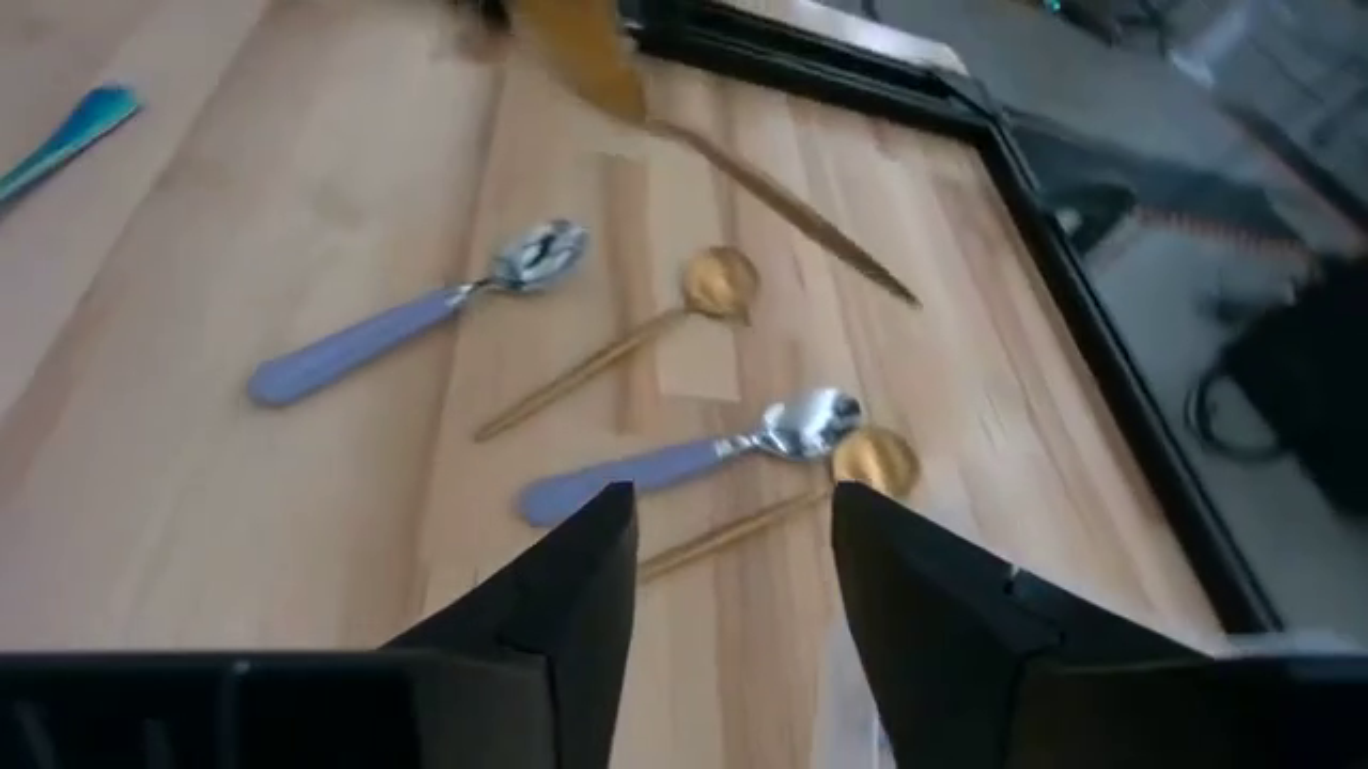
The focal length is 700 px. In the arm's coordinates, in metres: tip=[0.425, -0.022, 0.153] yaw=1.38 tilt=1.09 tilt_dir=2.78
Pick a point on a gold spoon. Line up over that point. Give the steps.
Gold spoon: pixel (719, 285)
Where the gripper would land: (565, 742)
Offset right in the image ≈ 0.058 m
Offset up in the image ≈ 0.229 m
Image right, in the arm's axes = (cos(yaw), sin(yaw)) = (cos(1.38), sin(1.38)) = (0.190, 0.982)
Image up, in the arm's axes = (-sin(yaw), cos(yaw)) = (-0.982, 0.190)
Move = offset right × image right + offset up × image up = 0.058 × (0.190, 0.982) + 0.229 × (-0.982, 0.190) = (-0.214, 0.100) m
Target = tip + move = (0.425, -0.022) + (-0.214, 0.100) = (0.211, 0.078) m
Distance to move = √((-0.214)² + 0.100²) = 0.236 m
Already lined up (within 0.02 m)? 0.236 ≥ 0.02, so no
